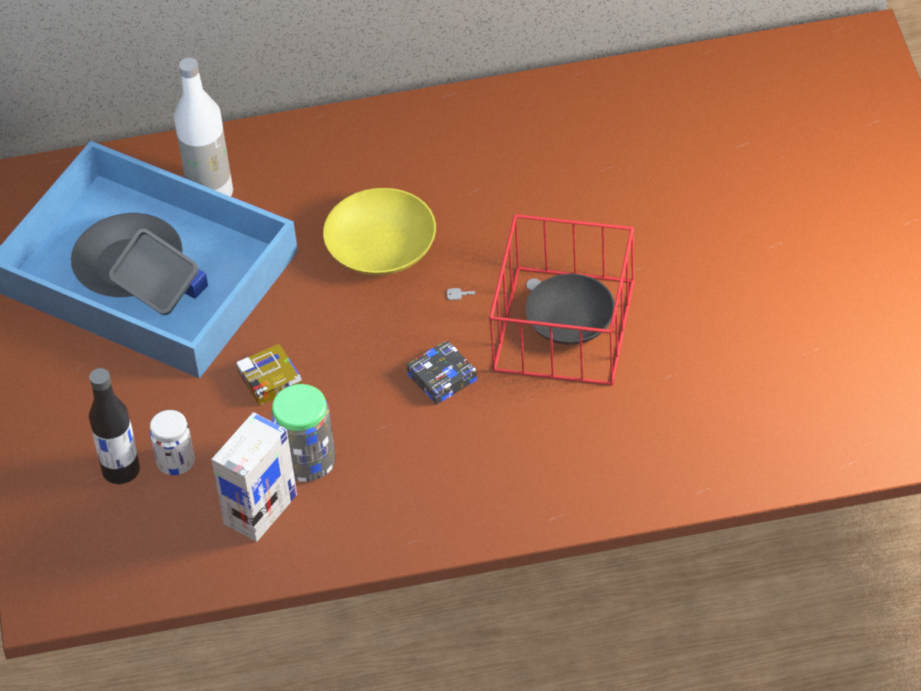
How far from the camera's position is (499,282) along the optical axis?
467.4 centimetres

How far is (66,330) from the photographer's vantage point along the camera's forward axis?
190.34 inches

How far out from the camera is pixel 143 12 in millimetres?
4968

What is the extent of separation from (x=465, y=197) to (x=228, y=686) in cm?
105.2

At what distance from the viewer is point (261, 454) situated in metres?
4.444

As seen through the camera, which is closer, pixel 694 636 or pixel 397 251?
pixel 397 251

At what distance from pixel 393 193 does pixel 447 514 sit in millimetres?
638

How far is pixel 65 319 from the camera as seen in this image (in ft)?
15.889

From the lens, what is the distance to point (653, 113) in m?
5.074

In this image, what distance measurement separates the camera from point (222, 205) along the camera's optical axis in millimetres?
4915

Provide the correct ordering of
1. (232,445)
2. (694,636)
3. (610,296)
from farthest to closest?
(694,636)
(610,296)
(232,445)

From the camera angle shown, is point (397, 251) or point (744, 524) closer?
point (744, 524)

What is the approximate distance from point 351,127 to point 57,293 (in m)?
0.618

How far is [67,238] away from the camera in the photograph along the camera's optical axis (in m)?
4.958

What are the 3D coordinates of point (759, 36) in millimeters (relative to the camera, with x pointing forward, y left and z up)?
(5177, -518, 536)

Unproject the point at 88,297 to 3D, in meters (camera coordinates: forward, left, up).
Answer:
(4.873, 0.607, 0.078)

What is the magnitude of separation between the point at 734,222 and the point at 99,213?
41.61 inches
